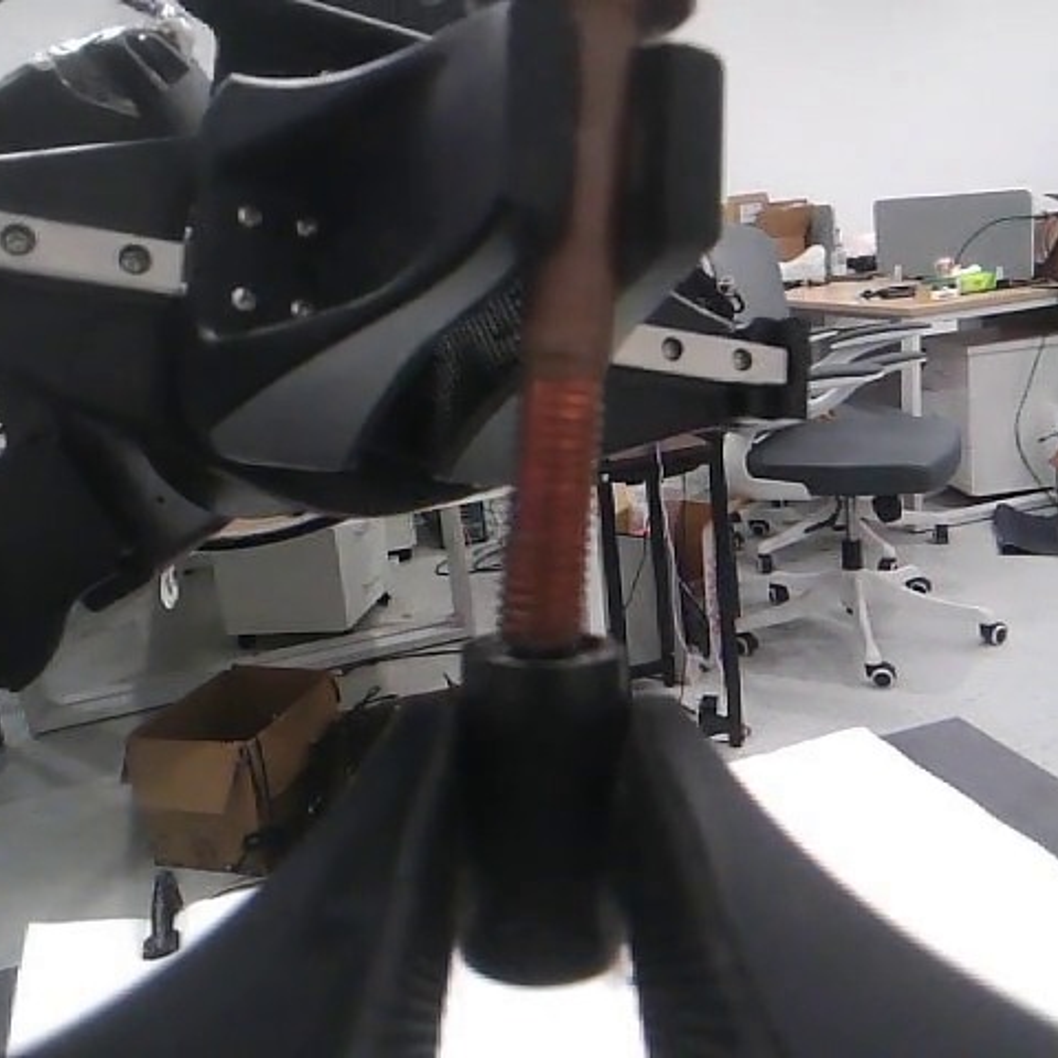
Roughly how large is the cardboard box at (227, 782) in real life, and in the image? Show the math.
Actual span ≈ 42.0 cm
Edges: (222, 868), (236, 668)
Span in pixels = √((236 - 222)² + (868 - 668)²) = 200 px
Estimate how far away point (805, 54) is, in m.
4.460
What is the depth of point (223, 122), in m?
0.155
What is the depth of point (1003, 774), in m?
0.752
